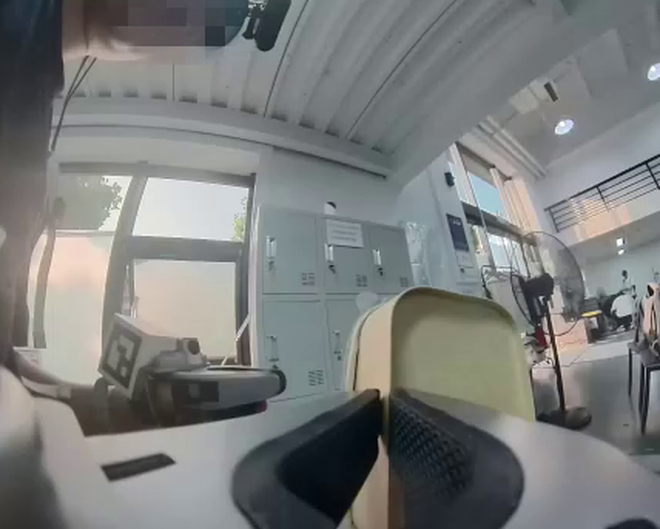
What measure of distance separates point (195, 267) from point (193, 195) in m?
0.603

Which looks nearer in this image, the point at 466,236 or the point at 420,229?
the point at 420,229

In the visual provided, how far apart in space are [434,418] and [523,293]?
2994mm

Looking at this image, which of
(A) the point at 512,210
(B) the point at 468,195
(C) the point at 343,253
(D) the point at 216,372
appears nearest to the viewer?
(D) the point at 216,372

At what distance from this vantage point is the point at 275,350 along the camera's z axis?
97.8 cm

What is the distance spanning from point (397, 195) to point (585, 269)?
498.4 cm

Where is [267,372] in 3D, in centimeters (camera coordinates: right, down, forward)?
(-6.4, 10.4, 21.9)

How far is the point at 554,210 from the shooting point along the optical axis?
157.89 inches

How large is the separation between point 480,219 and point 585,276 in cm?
321.2

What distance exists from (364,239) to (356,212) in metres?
0.696

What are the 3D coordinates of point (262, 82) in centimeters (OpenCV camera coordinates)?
(-54.6, -130.6, 149.6)

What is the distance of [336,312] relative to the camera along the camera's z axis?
1129mm

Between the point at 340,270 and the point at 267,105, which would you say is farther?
the point at 267,105

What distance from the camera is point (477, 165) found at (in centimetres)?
408.0

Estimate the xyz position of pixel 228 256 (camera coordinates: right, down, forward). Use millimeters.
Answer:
(-763, -61, 1768)

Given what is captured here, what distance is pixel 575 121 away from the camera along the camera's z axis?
286.2cm

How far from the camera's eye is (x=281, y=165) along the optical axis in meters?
1.857

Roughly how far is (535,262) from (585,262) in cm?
128.7

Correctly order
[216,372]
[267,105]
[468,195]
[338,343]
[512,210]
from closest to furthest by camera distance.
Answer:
[216,372]
[338,343]
[267,105]
[468,195]
[512,210]

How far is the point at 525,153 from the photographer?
13.079ft

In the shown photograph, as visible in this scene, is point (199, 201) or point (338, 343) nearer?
point (338, 343)

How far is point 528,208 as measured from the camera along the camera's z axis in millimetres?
4149

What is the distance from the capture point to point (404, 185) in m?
2.246
